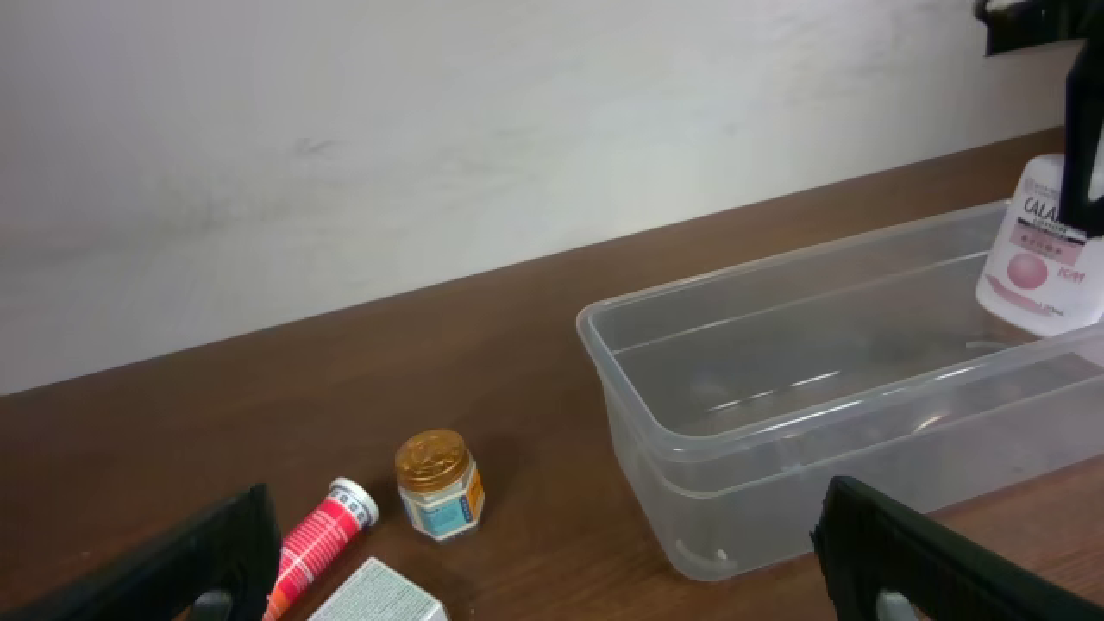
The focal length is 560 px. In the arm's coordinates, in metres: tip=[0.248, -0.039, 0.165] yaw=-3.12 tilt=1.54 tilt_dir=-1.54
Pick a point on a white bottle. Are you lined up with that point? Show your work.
White bottle: at (1041, 285)
Where the gripper would land if lowered vertically: below the picture
Error right in the picture ~ 0.276 m
Error up in the picture ~ 0.231 m
Picture right, in the arm's axes = (cos(yaw), sin(yaw)) = (cos(-3.12), sin(-3.12)) = (-1.000, -0.022)
Picture up, in the arm's axes = (-sin(yaw), cos(yaw)) = (0.022, -1.000)
Move = error right * picture right + error up * picture up = 0.276 * (-1.000, -0.022) + 0.231 * (0.022, -1.000) = (-0.271, -0.237) m
Goal = tip + move = (0.248, -0.039) + (-0.271, -0.237) = (-0.023, -0.276) m
Length of the move = sqrt((-0.271)**2 + (-0.237)**2) = 0.360 m
Lined up (within 0.02 m)? 0.360 >= 0.02, so no
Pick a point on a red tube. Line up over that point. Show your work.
Red tube: at (347, 511)
Where the gripper would land if lowered vertically: below the picture
Error right in the picture ~ -0.137 m
Error up in the picture ~ 0.152 m
Picture right, in the arm's axes = (cos(yaw), sin(yaw)) = (cos(-3.12), sin(-3.12)) = (-1.000, -0.022)
Picture up, in the arm's axes = (-sin(yaw), cos(yaw)) = (0.022, -1.000)
Move = error right * picture right + error up * picture up = -0.137 * (-1.000, -0.022) + 0.152 * (0.022, -1.000) = (0.140, -0.149) m
Goal = tip + move = (0.248, -0.039) + (0.140, -0.149) = (0.388, -0.188) m
Length of the move = sqrt(0.140**2 + (-0.149)**2) = 0.204 m
Lined up before moving (within 0.02 m)? 0.204 >= 0.02, so no
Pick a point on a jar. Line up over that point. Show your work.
Jar: at (435, 464)
Where the gripper would land if lowered vertically: below the picture
Error right in the picture ~ -0.081 m
Error up in the picture ~ 0.154 m
Picture right, in the arm's axes = (cos(yaw), sin(yaw)) = (cos(-3.12), sin(-3.12)) = (-1.000, -0.022)
Picture up, in the arm's axes = (-sin(yaw), cos(yaw)) = (0.022, -1.000)
Move = error right * picture right + error up * picture up = -0.081 * (-1.000, -0.022) + 0.154 * (0.022, -1.000) = (0.084, -0.152) m
Goal = tip + move = (0.248, -0.039) + (0.084, -0.152) = (0.332, -0.191) m
Length of the move = sqrt(0.084**2 + (-0.152)**2) = 0.174 m
Lined up before moving (within 0.02 m)? 0.174 >= 0.02, so no
